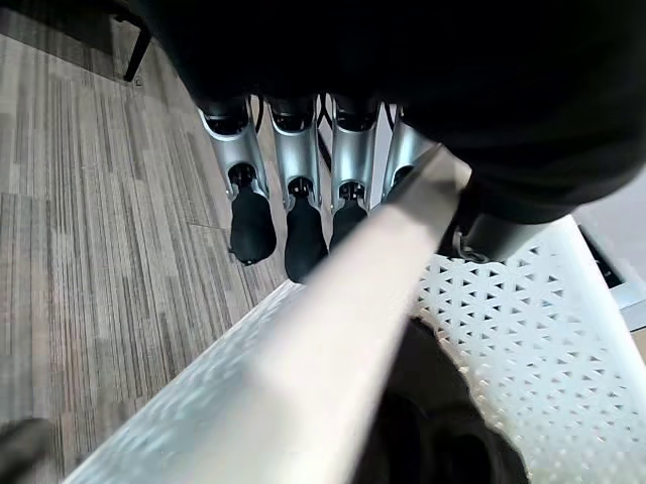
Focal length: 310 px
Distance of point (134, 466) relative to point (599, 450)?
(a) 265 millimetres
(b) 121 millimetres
a

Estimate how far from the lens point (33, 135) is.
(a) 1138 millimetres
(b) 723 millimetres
b

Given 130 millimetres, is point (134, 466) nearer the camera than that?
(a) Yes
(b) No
a

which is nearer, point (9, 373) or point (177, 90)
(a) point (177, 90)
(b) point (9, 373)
b

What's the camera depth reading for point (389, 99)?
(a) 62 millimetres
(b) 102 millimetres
a

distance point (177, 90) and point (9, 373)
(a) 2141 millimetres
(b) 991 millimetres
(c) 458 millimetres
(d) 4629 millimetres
b

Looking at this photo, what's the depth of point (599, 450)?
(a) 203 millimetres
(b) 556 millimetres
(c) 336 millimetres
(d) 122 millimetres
a

